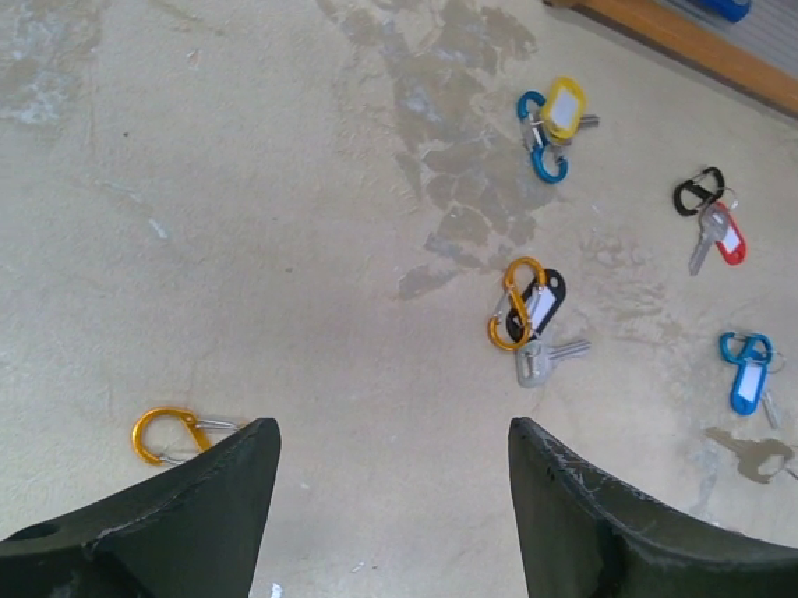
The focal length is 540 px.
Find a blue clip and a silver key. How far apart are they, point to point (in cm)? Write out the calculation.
Blue clip: pixel (752, 361), depth ≈ 37.3 cm
Silver key: pixel (537, 358), depth ≈ 29.2 cm
Gap across the image ≈ 16.7 cm
Depth gap = 37.3 - 29.2 = 8.1 cm
Straight-line distance = sqrt(gap across the image^2 + depth gap^2) = sqrt(16.7^2 + 8.1^2) = 18.6 cm
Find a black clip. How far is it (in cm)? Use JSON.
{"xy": [692, 184], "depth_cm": 35.3}
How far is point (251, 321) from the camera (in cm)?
22.8
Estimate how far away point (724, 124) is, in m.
0.38
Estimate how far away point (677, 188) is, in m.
0.35
